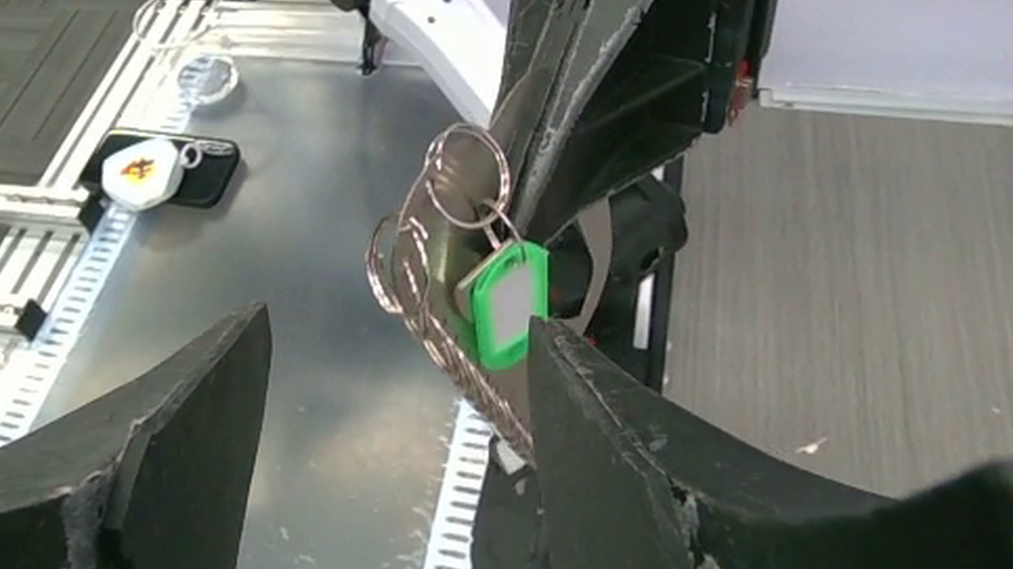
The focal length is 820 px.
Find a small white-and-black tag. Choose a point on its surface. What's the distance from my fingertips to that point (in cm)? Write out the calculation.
Where the fingertips would meet: pixel (394, 333), depth ~ 14.9 cm
Small white-and-black tag: pixel (139, 173), depth ~ 73.6 cm
Forward = object depth - fingertip depth = 73.6 - 14.9 = 58.7 cm
Right of the fingertips ~ -24.0 cm
Down from the fingertips ~ -7.3 cm
Straight-line distance = sqrt(forward**2 + right**2 + down**2) = sqrt(58.7**2 + (-24.0)**2 + (-7.3)**2) = 63.8 cm
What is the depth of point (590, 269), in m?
0.276
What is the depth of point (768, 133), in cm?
71.2
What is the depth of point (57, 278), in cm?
73.2
